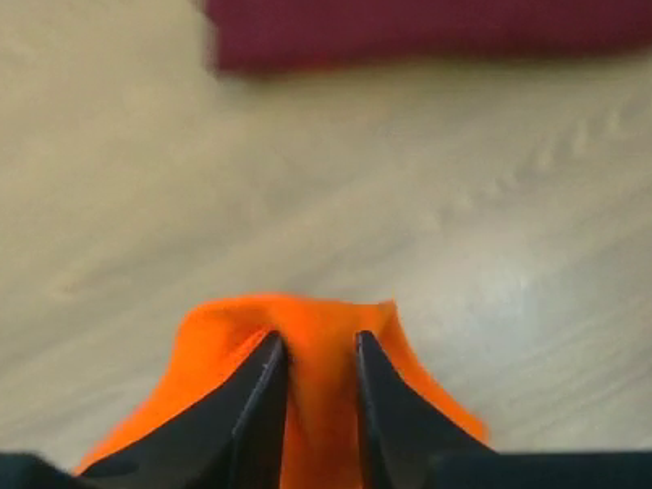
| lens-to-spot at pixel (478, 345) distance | 348mm |
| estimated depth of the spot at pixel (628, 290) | 341mm |
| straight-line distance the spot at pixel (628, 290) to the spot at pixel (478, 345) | 87mm |
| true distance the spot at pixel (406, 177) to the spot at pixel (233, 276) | 119mm |
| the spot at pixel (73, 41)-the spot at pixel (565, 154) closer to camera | the spot at pixel (565, 154) |
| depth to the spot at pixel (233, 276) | 381mm |
